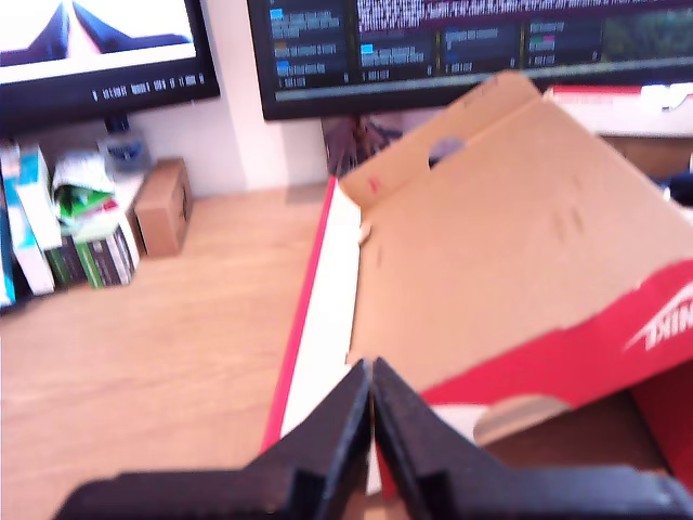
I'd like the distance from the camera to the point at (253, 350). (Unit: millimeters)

approximately 356 mm

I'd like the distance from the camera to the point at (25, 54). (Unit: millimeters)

approximately 427 mm

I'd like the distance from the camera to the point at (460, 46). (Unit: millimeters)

approximately 463 mm

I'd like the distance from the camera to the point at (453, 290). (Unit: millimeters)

approximately 299 mm

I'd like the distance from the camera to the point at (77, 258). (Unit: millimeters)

approximately 430 mm

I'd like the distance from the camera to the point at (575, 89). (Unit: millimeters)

approximately 446 mm

